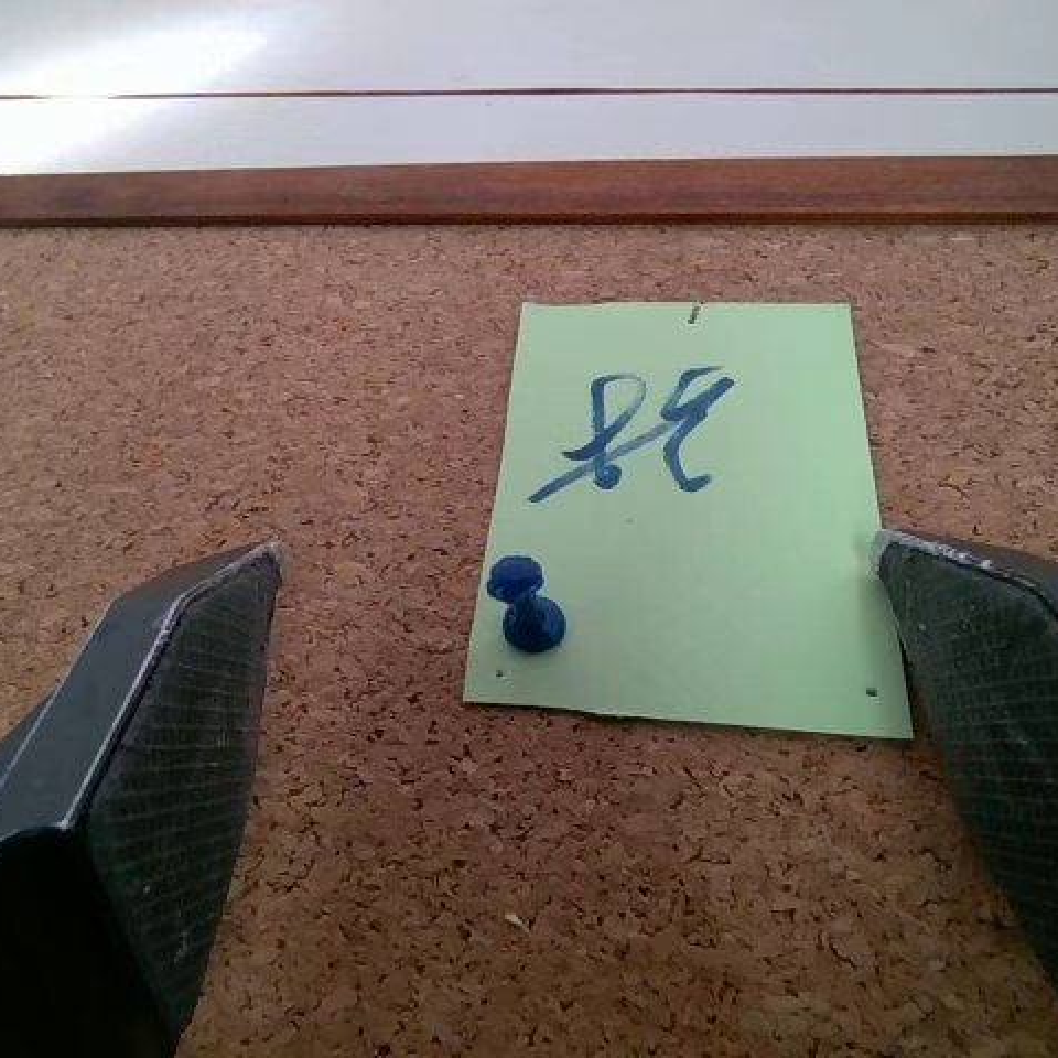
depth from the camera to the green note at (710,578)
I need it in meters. 0.113 m.
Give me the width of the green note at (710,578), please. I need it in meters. 0.051 m.
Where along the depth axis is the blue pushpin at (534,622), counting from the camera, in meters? 0.108 m.
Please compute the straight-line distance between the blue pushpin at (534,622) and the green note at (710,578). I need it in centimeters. 2.4 cm.
